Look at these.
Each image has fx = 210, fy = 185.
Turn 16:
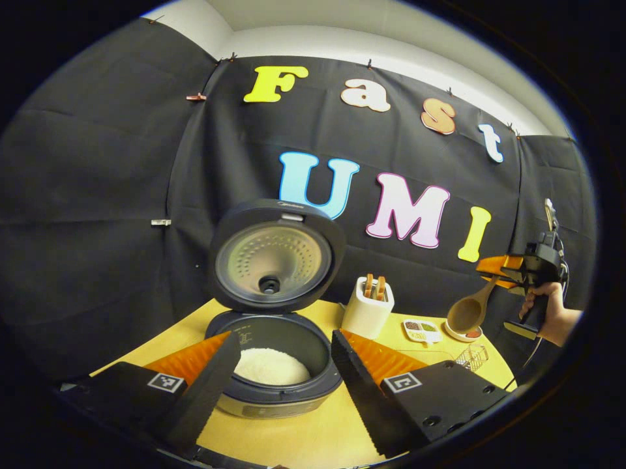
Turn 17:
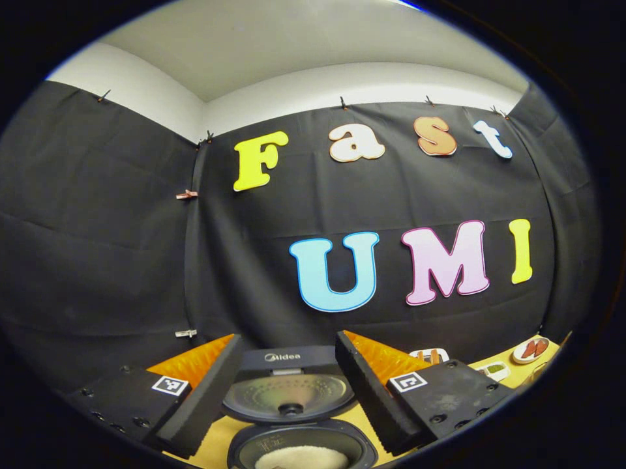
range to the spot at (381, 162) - 0.800 metres
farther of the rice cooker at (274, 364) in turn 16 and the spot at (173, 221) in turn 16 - the spot at (173, 221) in turn 16
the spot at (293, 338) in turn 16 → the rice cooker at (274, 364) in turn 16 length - 0.081 metres
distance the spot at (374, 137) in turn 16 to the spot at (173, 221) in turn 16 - 1.020 metres
